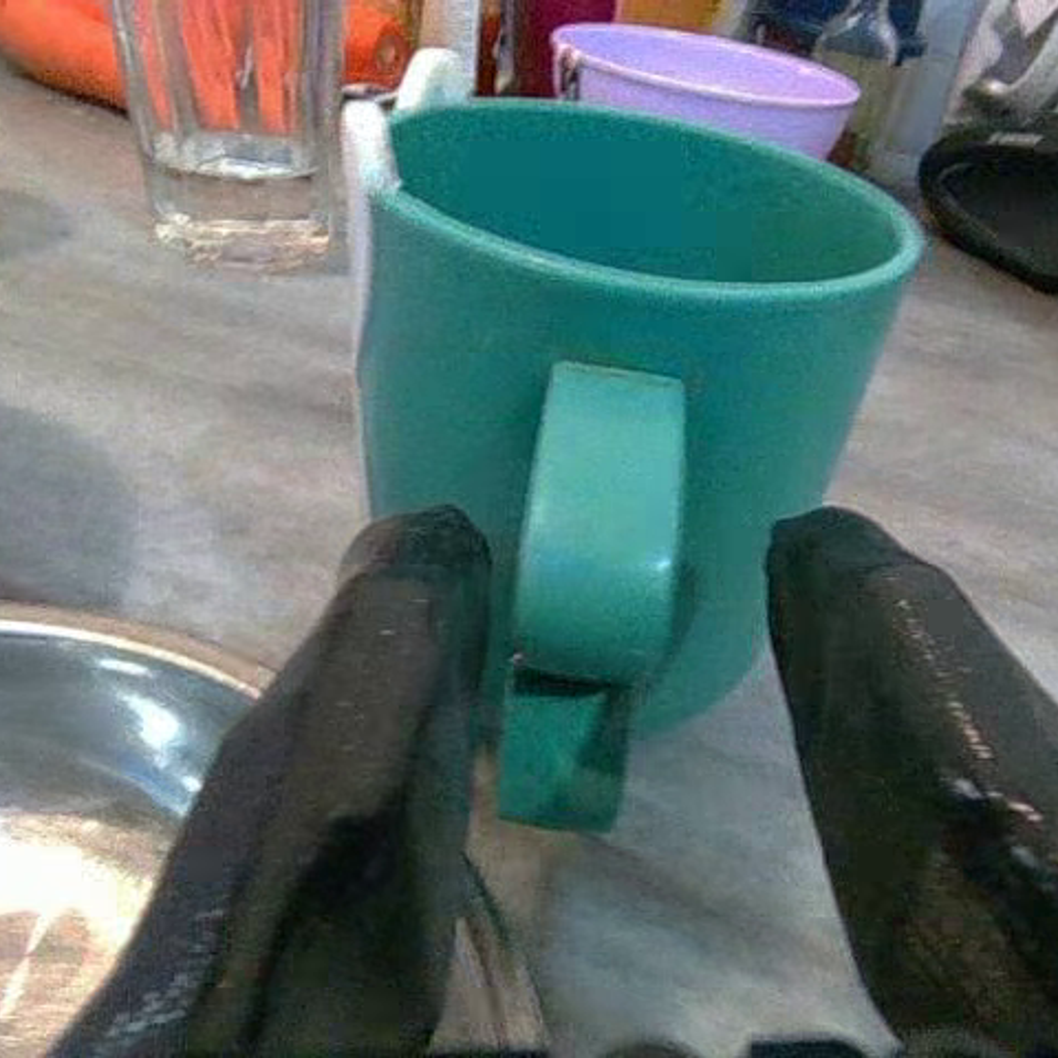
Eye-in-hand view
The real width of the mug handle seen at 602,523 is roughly 1.5 cm.
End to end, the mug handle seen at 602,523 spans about 5.0 cm.
